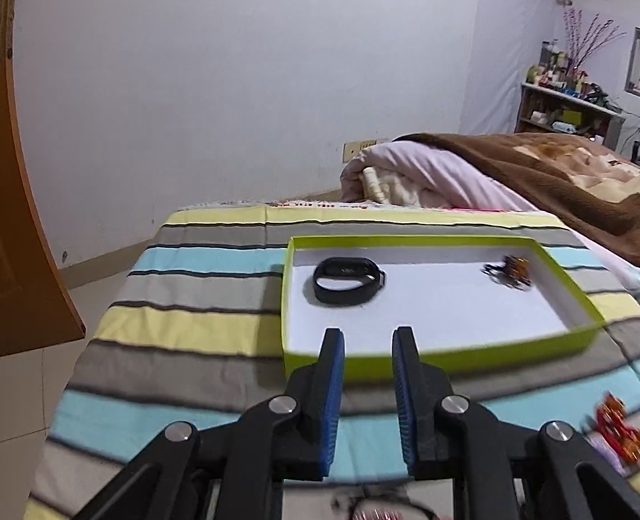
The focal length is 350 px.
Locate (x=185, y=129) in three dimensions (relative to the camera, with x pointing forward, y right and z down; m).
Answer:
(1.087, -0.484, -0.448)

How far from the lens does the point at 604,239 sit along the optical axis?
1.703ft

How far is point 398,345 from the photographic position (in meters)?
0.105

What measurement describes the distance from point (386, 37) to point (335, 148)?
55.5cm

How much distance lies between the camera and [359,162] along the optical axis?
0.762 meters

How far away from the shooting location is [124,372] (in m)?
0.228

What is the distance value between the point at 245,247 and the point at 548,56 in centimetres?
272.7

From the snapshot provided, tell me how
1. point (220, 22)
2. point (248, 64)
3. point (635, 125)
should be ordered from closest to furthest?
point (220, 22) → point (248, 64) → point (635, 125)

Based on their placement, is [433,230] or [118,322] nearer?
[118,322]

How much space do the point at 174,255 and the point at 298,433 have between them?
32.9cm

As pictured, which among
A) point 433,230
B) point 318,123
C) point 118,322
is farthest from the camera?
point 318,123

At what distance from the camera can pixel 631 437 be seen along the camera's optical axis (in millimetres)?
152

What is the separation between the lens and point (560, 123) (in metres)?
1.787

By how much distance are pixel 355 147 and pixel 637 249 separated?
4.028 ft

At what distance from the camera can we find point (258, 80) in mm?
1121

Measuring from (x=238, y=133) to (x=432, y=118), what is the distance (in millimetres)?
1028

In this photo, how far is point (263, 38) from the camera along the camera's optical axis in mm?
1038

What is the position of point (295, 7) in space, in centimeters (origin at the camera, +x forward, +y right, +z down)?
(101.5, -12.3, -91.7)

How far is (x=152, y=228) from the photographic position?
3.954 feet

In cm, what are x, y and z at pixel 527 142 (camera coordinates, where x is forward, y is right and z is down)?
(85.5, 61.4, -35.3)

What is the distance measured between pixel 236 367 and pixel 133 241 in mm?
1157

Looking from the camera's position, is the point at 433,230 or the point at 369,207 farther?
the point at 369,207
